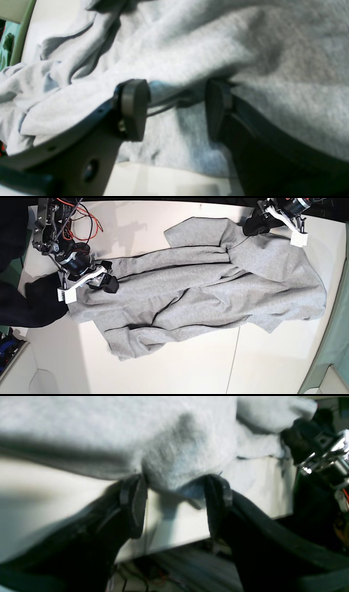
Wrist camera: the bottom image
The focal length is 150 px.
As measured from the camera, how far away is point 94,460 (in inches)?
3.58

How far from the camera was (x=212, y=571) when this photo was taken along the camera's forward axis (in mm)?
289

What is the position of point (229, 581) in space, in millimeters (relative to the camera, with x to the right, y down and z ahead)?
(90, 150, 257)

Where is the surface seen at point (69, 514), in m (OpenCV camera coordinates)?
(-0.064, 0.011, 0.088)

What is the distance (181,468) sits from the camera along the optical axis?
0.11m

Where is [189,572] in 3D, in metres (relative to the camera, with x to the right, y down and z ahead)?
(0.026, 0.166, 0.317)

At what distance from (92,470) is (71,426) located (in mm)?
27

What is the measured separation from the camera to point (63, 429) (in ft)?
0.26

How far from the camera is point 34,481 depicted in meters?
0.08

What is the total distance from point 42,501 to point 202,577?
290 mm

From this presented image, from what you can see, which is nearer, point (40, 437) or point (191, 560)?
point (40, 437)

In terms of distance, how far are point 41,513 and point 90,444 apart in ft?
0.15

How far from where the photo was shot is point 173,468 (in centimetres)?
10.8

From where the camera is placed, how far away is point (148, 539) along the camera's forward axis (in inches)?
4.94

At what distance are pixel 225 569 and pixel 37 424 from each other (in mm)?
318

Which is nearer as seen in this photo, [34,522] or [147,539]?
[34,522]

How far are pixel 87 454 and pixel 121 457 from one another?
2.0 centimetres

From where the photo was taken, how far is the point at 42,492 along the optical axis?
3.14 inches

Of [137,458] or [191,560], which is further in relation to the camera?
[191,560]

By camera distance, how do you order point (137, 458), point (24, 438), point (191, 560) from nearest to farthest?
point (24, 438)
point (137, 458)
point (191, 560)

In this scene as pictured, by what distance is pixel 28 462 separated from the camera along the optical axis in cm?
7.6

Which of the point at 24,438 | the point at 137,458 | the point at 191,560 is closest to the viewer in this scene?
the point at 24,438
